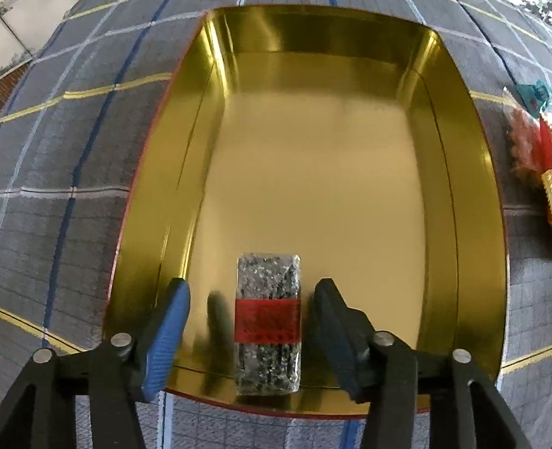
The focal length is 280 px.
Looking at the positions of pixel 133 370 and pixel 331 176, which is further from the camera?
pixel 331 176

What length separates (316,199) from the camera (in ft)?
0.53

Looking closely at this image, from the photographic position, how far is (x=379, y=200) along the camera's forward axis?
0.16m

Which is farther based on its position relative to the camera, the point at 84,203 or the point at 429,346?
the point at 84,203

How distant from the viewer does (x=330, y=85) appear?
0.620ft

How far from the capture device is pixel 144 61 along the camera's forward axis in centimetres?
21.3

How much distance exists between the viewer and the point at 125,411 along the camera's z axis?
0.155 feet

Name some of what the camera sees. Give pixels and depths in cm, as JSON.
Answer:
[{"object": "gold tin", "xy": [478, 157], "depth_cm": 12.3}]

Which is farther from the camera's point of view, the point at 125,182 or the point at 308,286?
the point at 125,182

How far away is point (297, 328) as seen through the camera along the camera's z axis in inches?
4.24

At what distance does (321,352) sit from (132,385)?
0.331 ft

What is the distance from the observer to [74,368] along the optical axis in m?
0.06

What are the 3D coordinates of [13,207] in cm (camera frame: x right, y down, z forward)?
(-23.7, -1.2, 17.2)

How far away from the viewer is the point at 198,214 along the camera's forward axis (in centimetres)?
16.2

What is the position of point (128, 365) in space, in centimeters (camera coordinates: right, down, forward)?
(-4.1, 4.2, 6.6)

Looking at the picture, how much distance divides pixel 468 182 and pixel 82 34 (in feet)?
1.50

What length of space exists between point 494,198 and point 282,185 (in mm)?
120

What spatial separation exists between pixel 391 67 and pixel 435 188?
11.0 cm
